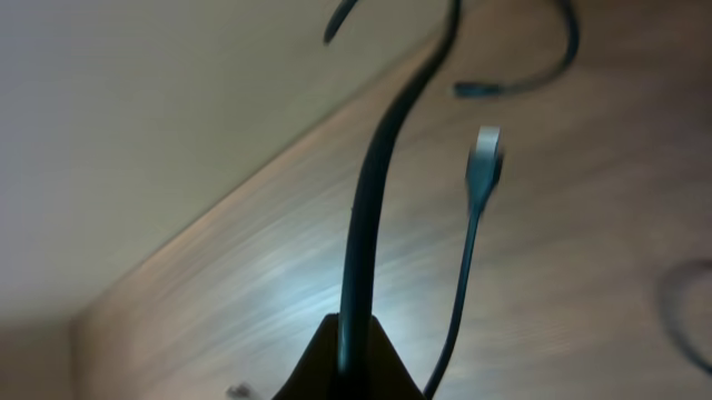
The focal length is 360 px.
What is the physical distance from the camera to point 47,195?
1.598ft

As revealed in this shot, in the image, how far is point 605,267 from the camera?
0.34 m

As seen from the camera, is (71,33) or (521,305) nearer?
(71,33)

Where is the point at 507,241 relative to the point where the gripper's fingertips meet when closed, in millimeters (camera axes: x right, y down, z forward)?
(168, 11, 294)

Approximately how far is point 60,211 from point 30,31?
329 millimetres

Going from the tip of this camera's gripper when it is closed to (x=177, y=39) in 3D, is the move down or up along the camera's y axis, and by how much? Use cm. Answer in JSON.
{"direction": "up", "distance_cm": 18.9}

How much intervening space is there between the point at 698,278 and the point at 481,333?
0.636 feet

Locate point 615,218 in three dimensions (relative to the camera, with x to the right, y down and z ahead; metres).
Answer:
(0.249, 0.018, 0.338)

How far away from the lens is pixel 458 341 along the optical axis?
406mm

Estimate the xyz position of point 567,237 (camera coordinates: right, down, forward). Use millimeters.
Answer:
(215, 38, 358)

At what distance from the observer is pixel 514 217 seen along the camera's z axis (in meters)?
0.39

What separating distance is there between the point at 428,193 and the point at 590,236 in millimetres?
173

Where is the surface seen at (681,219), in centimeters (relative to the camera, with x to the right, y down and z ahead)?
(28.8, 1.8, 31.2)

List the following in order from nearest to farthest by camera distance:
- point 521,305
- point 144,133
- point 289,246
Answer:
point 521,305 → point 144,133 → point 289,246

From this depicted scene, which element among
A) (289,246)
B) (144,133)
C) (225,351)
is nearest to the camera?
(144,133)

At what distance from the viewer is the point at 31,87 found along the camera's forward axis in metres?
0.34

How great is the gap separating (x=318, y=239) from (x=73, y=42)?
35.1cm

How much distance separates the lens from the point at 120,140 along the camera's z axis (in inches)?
17.43

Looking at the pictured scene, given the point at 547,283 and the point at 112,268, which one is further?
the point at 112,268

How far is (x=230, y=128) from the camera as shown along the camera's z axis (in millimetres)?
493

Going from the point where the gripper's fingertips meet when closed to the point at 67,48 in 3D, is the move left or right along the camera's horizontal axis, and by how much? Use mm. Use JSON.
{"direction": "left", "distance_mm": 252}

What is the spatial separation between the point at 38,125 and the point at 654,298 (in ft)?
2.06

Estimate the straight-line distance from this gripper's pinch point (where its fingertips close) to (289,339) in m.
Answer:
0.49

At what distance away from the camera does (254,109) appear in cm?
47.7

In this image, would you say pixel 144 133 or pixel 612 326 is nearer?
pixel 612 326

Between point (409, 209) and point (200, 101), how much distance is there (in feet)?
0.94

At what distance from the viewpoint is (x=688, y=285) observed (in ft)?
1.00
